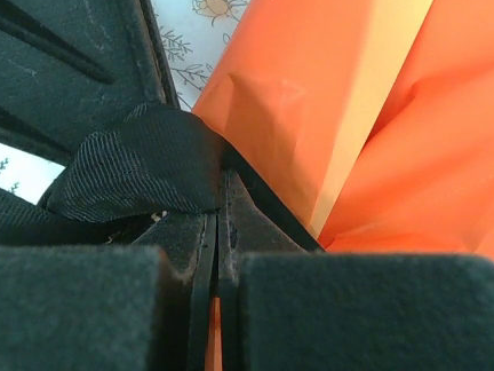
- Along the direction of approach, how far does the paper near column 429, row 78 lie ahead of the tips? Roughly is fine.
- 4 centimetres
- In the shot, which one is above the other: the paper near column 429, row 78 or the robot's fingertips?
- the paper near column 429, row 78
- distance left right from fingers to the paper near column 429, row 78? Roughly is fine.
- right: 8 centimetres
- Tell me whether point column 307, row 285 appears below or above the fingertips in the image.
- below
